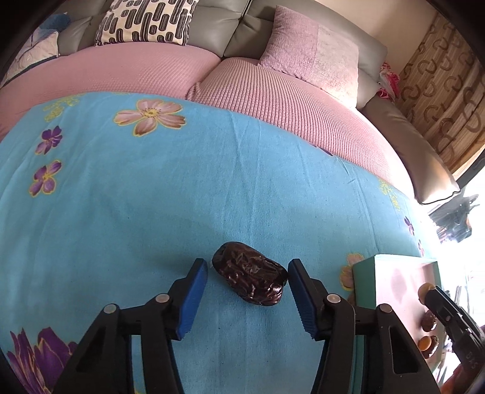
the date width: 1.2 inches
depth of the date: 4.0 inches
